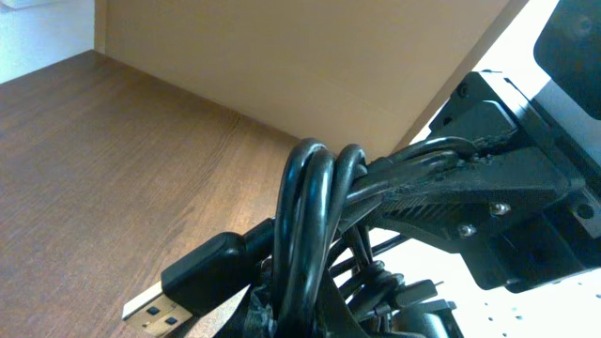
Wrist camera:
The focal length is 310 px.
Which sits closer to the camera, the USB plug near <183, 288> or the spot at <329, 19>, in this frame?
USB plug near <183, 288>
